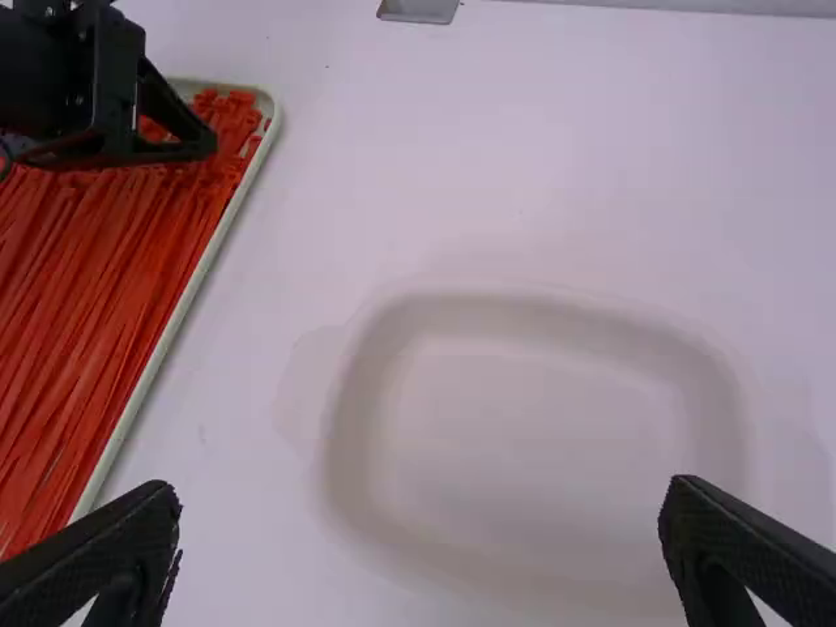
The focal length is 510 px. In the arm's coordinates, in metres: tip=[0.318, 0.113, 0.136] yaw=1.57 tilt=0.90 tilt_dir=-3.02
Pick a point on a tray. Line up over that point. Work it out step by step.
Tray: at (196, 294)
Where the gripper would land: (476, 538)
Error right in the image ≈ -0.172 m
Error up in the image ≈ 0.146 m
Image right, in the arm's axes = (cos(yaw), sin(yaw)) = (cos(1.57), sin(1.57)) = (0.001, 1.000)
Image up, in the arm's axes = (-sin(yaw), cos(yaw)) = (-1.000, 0.001)
Move = error right × image right + error up × image up = -0.172 × (0.001, 1.000) + 0.146 × (-1.000, 0.001) = (-0.146, -0.172) m
Target = tip + move = (0.318, 0.113) + (-0.146, -0.172) = (0.172, -0.059) m
Length of the move = √((-0.146)² + (-0.172)²) = 0.226 m
Already lined up (within 0.02 m)? 0.226 ≥ 0.02, so no
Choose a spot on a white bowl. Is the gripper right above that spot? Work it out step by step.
White bowl: at (523, 419)
Where the gripper would land: (476, 538)
Error right in the image ≈ 0.026 m
Error up in the image ≈ 0.056 m
Image right, in the arm's axes = (cos(yaw), sin(yaw)) = (cos(1.57), sin(1.57)) = (0.001, 1.000)
Image up, in the arm's axes = (-sin(yaw), cos(yaw)) = (-1.000, 0.001)
Move = error right × image right + error up × image up = 0.026 × (0.001, 1.000) + 0.056 × (-1.000, 0.001) = (-0.056, 0.026) m
Target = tip + move = (0.318, 0.113) + (-0.056, 0.026) = (0.262, 0.139) m
Length of the move = √((-0.056)² + 0.026²) = 0.062 m
Lined up (within 0.02 m)? 0.062 ≥ 0.02, so no
